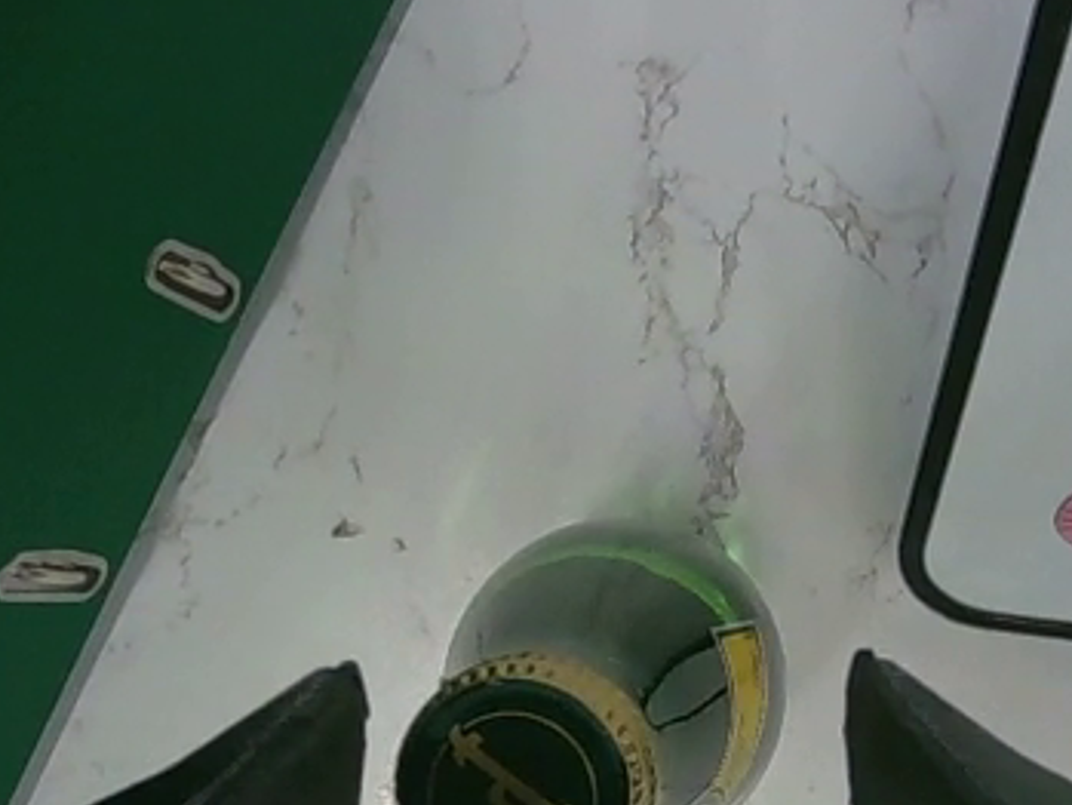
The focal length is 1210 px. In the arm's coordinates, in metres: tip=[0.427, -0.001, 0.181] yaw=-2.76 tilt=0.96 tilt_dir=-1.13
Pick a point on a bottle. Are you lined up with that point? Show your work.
Bottle: pixel (600, 723)
Spot straight below the gripper: (600, 696)
Offset right in the picture ≈ 0.001 m
Offset up in the picture ≈ -0.002 m
Picture right, in the arm's axes = (cos(yaw), sin(yaw)) = (cos(-2.76), sin(-2.76)) = (-0.928, -0.372)
Picture up, in the arm's axes = (-sin(yaw), cos(yaw)) = (0.372, -0.928)
Move = offset right * picture right + offset up * picture up = 0.001 * (-0.928, -0.372) + (-0.002) * (0.372, -0.928) = (-0.002, 0.001) m
Target = tip + move = (0.427, -0.001) + (-0.002, 0.001) = (0.425, 0.000) m
Distance to move = sqrt((-0.002)^2 + 0.001^2) = 0.002 m
Lined up (within 0.02 m)? 0.002 < 0.02, so yes
